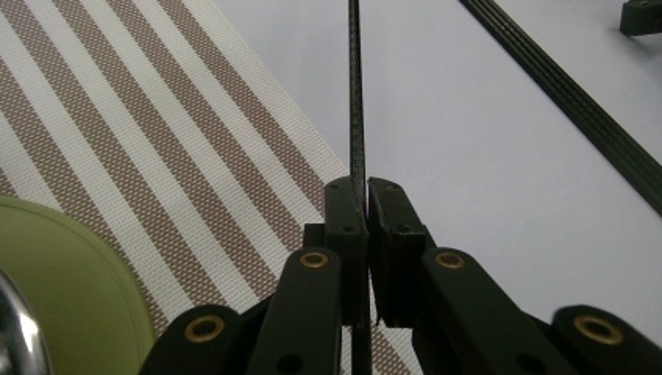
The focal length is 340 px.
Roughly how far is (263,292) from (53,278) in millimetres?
81

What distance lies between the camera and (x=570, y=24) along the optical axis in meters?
0.238

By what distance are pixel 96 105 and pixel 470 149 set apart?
0.644 feet

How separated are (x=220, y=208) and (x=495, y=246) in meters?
0.139

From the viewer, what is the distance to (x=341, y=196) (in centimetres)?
9.3

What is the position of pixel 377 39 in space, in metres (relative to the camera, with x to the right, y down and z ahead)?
(0.028, -0.090, 0.205)

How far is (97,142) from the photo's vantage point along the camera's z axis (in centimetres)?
15.8

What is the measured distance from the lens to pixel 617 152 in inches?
8.02

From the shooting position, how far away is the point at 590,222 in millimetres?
189

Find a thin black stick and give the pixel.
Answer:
(356,94)

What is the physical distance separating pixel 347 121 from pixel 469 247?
0.091 meters

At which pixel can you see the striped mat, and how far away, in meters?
[156, 141], 0.163 meters

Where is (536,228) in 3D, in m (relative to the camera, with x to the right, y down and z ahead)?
(0.111, 0.022, 0.182)

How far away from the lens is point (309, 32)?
199 millimetres

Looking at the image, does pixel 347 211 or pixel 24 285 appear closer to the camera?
pixel 347 211

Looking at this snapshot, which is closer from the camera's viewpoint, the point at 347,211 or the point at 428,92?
the point at 347,211

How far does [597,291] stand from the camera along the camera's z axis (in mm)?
176

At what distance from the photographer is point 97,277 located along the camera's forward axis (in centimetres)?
13.5

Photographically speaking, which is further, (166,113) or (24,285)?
(166,113)
